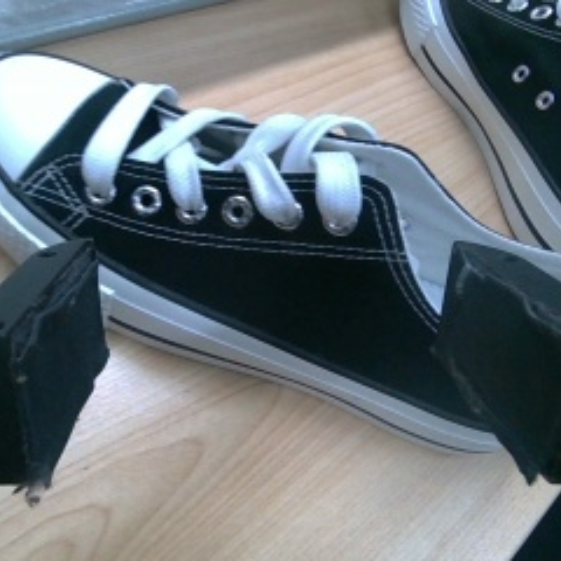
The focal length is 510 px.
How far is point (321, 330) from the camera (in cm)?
16.7
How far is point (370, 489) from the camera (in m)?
0.184
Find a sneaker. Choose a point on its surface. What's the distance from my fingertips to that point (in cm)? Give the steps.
Where the fingertips would meet: pixel (263, 258), depth ~ 10.8 cm
Sneaker: pixel (272, 227), depth ~ 15.6 cm
Forward = object depth - fingertip depth = 15.6 - 10.8 = 4.8 cm
Right of the fingertips ~ 0.5 cm
Down from the fingertips ~ -1.2 cm
Distance = sqrt(forward**2 + right**2 + down**2) = sqrt(4.8**2 + 0.5**2 + (-1.2)**2) = 5.0 cm
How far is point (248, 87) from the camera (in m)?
0.276
